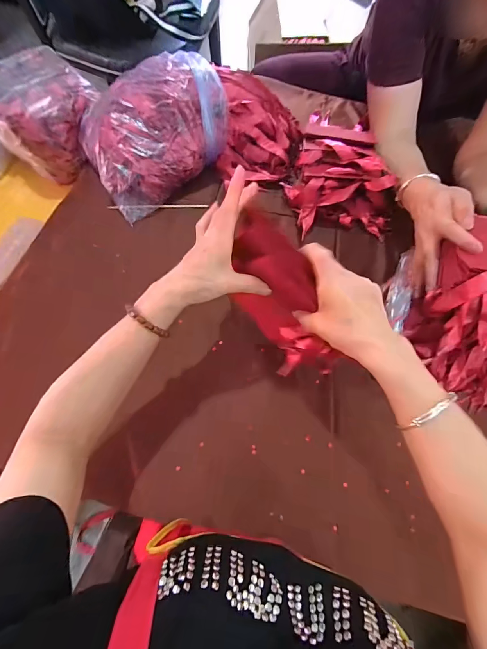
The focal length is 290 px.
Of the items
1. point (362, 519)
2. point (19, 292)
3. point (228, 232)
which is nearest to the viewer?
point (228, 232)

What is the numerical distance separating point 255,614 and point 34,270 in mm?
565

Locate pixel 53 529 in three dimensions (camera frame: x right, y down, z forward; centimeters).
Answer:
(-14.2, 15.4, 22.0)

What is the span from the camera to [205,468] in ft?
1.39

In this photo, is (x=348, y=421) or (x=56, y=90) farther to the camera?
(x=56, y=90)

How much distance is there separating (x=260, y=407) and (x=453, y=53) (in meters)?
0.76

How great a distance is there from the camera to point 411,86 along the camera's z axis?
1.922 ft

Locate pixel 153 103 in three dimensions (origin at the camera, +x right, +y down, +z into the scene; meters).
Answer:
(-0.163, -0.398, 0.529)

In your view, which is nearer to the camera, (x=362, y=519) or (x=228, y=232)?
(x=228, y=232)

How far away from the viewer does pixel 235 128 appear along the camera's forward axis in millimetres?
553

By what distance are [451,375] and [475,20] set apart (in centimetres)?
62.6

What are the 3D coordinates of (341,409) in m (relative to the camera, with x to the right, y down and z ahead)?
(0.151, 0.132, 0.454)

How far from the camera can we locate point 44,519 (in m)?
0.22

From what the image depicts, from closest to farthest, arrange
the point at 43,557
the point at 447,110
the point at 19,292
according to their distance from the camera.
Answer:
the point at 43,557 < the point at 19,292 < the point at 447,110

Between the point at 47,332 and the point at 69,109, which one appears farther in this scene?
the point at 69,109

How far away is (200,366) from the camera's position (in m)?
0.48

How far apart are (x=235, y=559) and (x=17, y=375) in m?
0.45

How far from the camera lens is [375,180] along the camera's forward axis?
0.53 meters

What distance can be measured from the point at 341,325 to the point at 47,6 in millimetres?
1422

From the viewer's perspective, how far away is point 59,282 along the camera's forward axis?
519 millimetres

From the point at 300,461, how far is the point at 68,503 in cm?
29.2

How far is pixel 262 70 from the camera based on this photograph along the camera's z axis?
918mm

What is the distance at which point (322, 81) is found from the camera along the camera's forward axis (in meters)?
0.92
